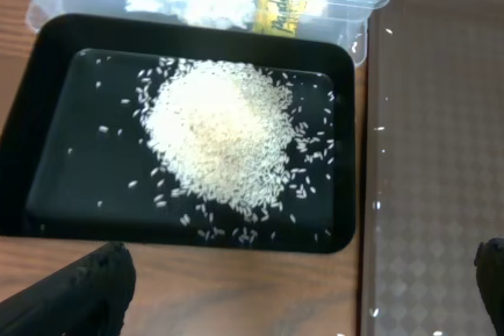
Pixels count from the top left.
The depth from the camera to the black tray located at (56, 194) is 30 centimetres.
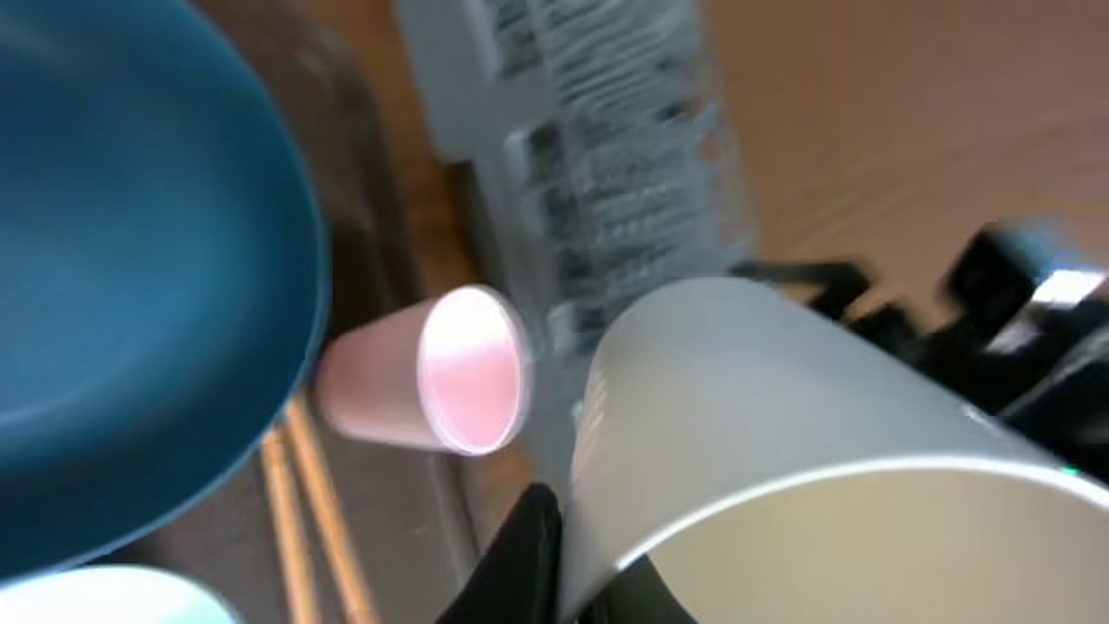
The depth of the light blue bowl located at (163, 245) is 23 centimetres.
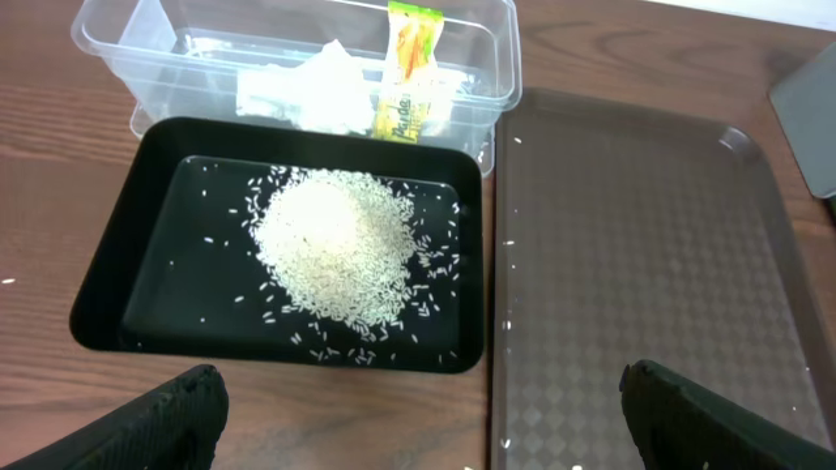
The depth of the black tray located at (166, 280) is 32 centimetres.
